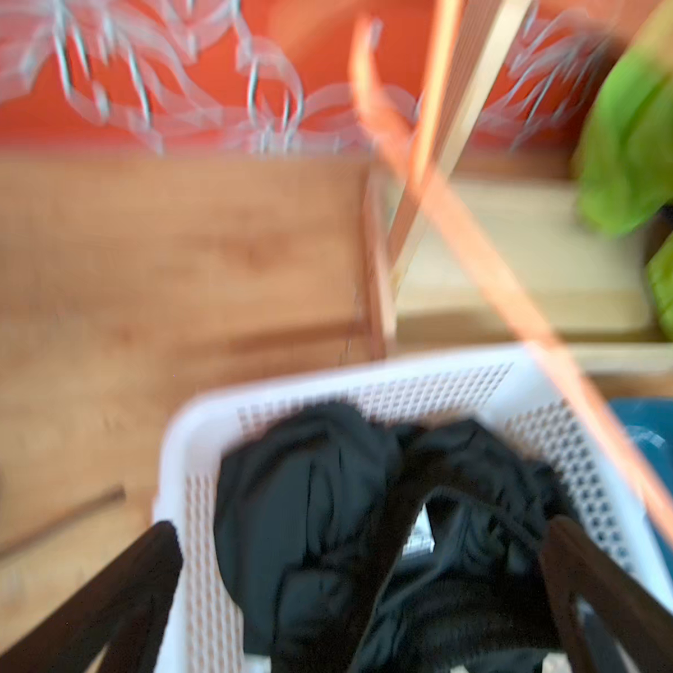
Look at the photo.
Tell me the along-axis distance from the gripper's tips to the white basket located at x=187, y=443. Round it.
The white basket located at x=187, y=443 is 6 inches ahead.
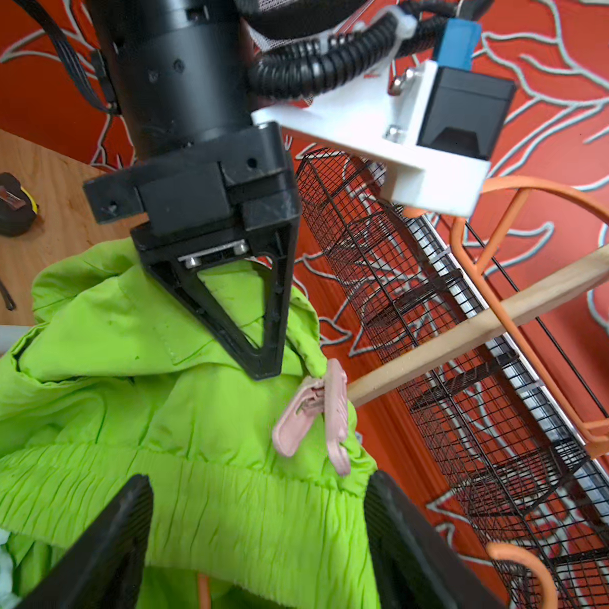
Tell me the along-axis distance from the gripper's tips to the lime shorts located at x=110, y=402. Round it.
The lime shorts located at x=110, y=402 is 4 inches ahead.
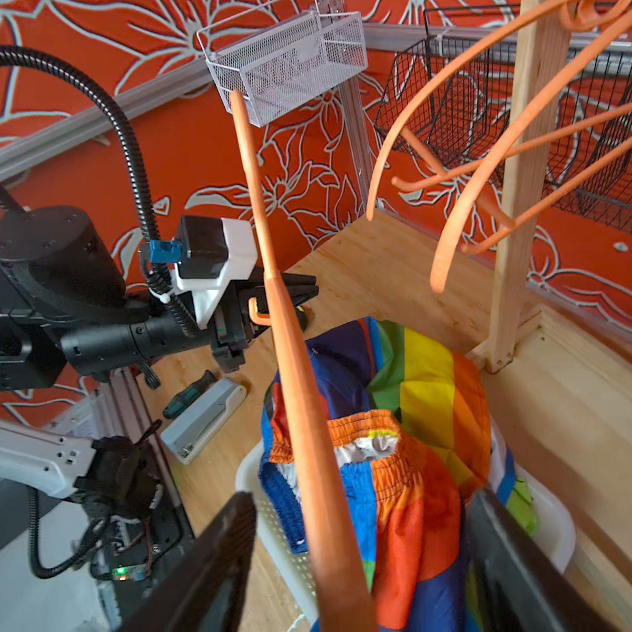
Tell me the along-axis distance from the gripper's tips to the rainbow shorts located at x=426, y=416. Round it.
The rainbow shorts located at x=426, y=416 is 11 inches ahead.
